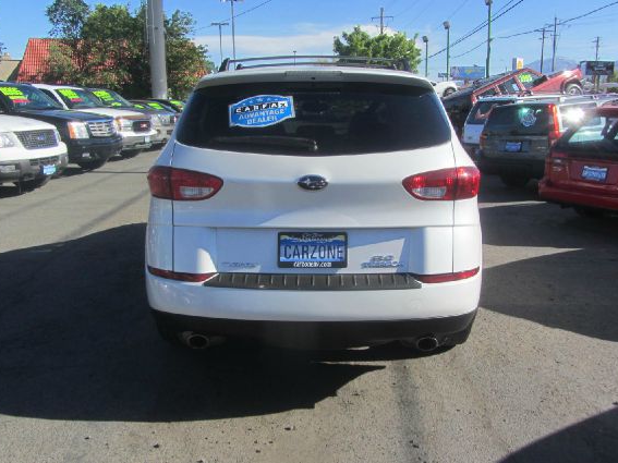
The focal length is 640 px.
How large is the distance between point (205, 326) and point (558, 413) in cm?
195

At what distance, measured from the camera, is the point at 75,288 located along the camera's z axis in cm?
565

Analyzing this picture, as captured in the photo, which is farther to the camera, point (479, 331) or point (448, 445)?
point (479, 331)

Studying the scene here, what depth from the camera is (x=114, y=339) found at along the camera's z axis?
14.7ft

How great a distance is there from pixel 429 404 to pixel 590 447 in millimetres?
835

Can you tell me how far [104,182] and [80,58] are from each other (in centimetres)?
2745

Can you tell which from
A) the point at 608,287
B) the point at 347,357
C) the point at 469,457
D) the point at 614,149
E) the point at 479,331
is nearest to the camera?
the point at 469,457

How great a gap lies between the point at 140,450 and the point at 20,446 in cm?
61

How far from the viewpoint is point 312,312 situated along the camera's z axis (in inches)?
125

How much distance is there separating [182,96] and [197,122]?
3590 cm

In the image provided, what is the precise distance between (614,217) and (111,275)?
6759mm

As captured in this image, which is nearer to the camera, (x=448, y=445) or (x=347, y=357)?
(x=448, y=445)

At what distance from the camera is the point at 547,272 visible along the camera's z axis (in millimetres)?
6107

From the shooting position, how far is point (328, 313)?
316 centimetres

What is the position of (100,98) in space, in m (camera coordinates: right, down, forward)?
(-5.89, -3.76, 18.03)

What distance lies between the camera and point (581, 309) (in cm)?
505

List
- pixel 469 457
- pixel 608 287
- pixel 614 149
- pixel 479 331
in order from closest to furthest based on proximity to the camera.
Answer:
pixel 469 457, pixel 479 331, pixel 608 287, pixel 614 149

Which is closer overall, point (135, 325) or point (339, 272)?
point (339, 272)

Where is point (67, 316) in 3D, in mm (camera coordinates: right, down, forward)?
(-1875, 659, 4940)

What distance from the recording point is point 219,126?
341cm

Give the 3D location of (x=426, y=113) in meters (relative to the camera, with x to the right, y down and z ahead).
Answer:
(0.65, -0.65, 3.48)

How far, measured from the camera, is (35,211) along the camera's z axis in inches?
363

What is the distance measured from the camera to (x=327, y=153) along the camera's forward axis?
10.7 feet
